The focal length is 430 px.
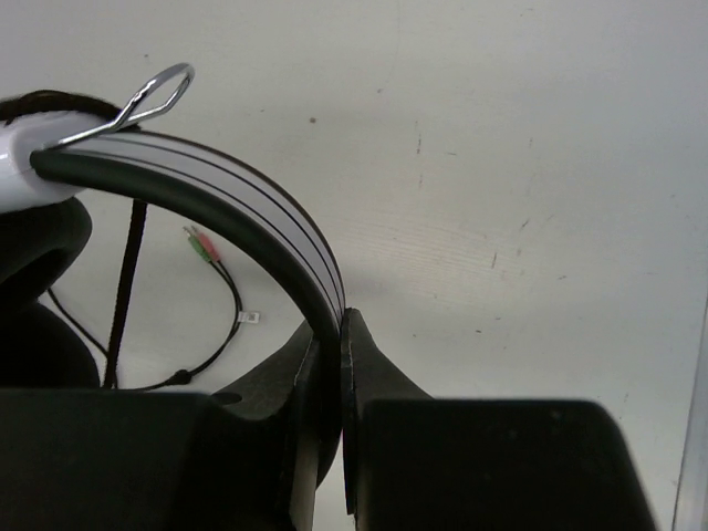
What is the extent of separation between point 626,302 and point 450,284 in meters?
0.159

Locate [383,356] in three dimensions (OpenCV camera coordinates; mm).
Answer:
(7, 19, 99)

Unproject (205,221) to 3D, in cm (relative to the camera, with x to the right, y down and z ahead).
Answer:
(-3.4, -1.1, 9.8)

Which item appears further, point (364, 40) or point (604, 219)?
point (364, 40)

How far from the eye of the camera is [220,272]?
0.450 m

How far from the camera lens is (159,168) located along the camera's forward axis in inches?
3.77

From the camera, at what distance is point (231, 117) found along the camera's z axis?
1.505 feet

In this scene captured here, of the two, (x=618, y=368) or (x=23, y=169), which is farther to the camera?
(x=618, y=368)

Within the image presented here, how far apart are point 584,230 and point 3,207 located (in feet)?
1.388

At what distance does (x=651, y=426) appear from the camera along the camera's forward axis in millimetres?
384

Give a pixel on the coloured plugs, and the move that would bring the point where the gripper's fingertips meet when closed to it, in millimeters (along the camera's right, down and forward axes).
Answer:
(201,243), offset (-153, -46, 302)

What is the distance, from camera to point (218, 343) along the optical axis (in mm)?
449

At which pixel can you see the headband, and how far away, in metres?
[243,210], 0.101 metres

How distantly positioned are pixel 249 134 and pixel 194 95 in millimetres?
79

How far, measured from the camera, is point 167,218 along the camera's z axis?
0.465 metres

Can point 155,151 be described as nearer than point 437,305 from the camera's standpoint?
Yes

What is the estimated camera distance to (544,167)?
0.409 meters

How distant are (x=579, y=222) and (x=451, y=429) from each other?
0.425 metres

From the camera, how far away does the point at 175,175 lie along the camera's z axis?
0.096m
